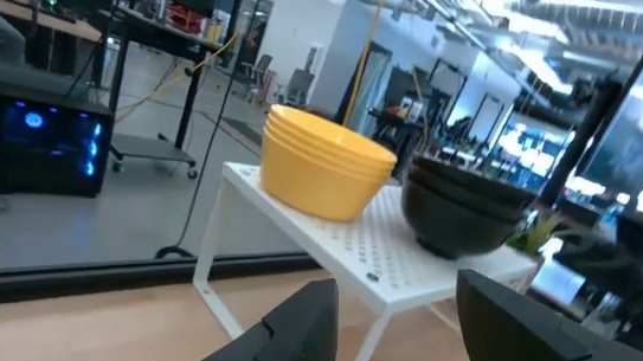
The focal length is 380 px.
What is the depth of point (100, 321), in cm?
31.4
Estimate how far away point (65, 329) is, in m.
0.29
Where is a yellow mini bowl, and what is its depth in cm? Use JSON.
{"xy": [367, 172], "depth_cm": 31.4}
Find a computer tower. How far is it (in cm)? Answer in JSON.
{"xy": [49, 129], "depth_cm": 194.8}
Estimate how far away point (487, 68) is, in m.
3.94
